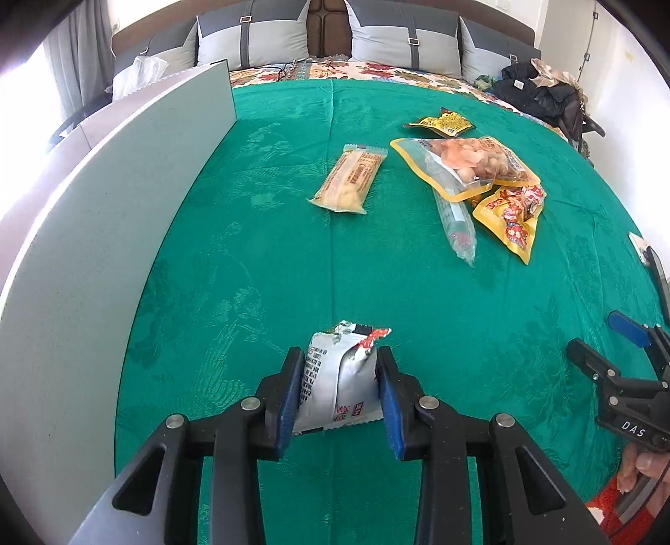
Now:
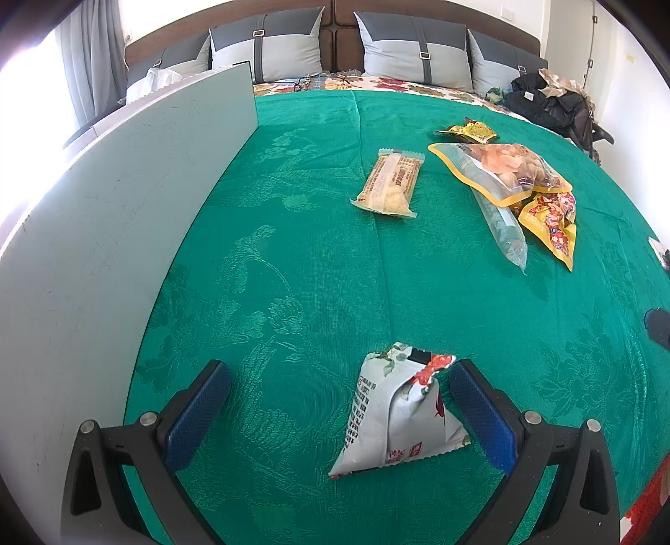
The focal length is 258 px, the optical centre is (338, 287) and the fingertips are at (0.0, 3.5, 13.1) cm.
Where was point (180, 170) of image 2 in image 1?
[160, 175]
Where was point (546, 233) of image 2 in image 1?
[502, 227]
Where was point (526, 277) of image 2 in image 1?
[473, 270]
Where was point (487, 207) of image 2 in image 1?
[440, 202]
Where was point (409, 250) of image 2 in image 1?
[358, 244]
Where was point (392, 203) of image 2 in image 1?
[344, 201]
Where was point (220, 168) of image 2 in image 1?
[198, 166]
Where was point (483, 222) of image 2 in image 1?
[436, 216]
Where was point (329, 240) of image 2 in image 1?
[287, 236]
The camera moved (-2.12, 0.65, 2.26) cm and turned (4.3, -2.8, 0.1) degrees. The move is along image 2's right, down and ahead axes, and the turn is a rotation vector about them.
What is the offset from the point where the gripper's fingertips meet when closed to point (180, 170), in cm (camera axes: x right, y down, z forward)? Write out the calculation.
Match in image 1: (160, 175)
Lens distortion: too large to triangulate
Depth ≈ 14.4 cm
Right of the camera ≈ -11.2 cm
Down from the camera ≈ -8.3 cm
Offset = (right, down, depth) - fingertips = (-11.2, -8.3, 14.4) - (0.0, 3.5, 13.1) = (-11.2, -11.8, 1.3) cm
Is that point where the fingertips would close? no
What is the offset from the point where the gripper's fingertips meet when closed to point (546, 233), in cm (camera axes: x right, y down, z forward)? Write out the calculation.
Match in image 1: (502, 227)
Lens distortion: too large to triangulate
Depth ≈ 15.1 cm
Right of the camera ≈ 16.5 cm
Down from the camera ≈ -4.3 cm
Offset = (right, down, depth) - fingertips = (16.5, -4.3, 15.1) - (0.0, 3.5, 13.1) = (16.5, -7.8, 2.0) cm
Is that point where the fingertips would close? no
